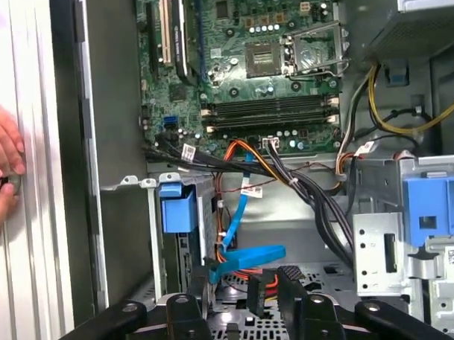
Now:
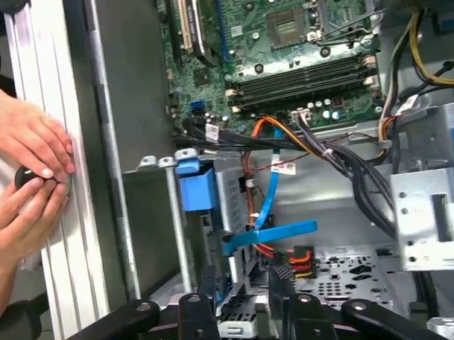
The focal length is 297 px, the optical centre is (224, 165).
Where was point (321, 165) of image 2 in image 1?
[283, 188]
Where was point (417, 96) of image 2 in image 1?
[373, 142]
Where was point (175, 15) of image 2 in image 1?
[155, 27]
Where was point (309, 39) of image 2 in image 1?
[283, 73]
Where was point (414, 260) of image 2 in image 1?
[366, 286]
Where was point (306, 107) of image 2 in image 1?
[276, 135]
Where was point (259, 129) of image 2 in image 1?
[231, 151]
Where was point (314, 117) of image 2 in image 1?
[281, 144]
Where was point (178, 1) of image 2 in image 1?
[160, 13]
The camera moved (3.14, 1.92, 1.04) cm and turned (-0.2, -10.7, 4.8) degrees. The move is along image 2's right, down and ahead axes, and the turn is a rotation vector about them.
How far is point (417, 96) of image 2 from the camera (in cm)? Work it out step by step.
In image 1: (373, 142)
Lens distortion: small
Corrected for the turn = (373, 142) rotated by (0.2, 10.7, -4.8) degrees = (448, 122)
Disparity in x = 448 - 417 = 31 px
Pixels from centre = 448 - 224 = 224 px
Depth = (focal length · move right - pixels from centre · move ahead) / disparity = (297 · 3.14 - 224 · 1.04) / 31 = (932.58 - 232.96) / 31 = 699.62 / 31 = 22.6 cm
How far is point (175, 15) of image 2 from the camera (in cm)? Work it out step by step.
In image 1: (155, 27)
Lens distortion: small
Corrected for the turn = (155, 27) rotated by (0.2, 10.7, -4.8) degrees = (201, 34)
Disparity in x = 201 - 175 = 26 px
Pixels from centre = 201 - 224 = -23 px
Depth = (focal length · move right - pixels from centre · move ahead) / disparity = (297 · 3.14 - (-23) · 1.04) / 26 = (932.58 - (-23.92)) / 26 = 956.5 / 26 = 36.8 cm
